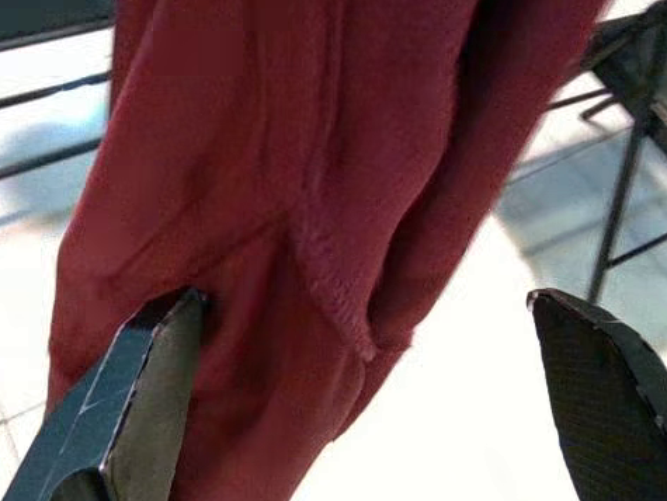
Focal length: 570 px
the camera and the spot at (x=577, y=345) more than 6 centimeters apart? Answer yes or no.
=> Yes.
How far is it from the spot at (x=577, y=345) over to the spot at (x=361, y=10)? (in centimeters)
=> 6.3 centimeters.
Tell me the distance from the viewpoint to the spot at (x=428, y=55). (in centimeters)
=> 7.3 centimeters.
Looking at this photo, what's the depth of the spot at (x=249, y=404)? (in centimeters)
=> 12.0 centimeters.
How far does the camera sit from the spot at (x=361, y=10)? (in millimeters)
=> 72 millimeters.
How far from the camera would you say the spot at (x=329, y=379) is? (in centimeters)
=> 10.9 centimeters.
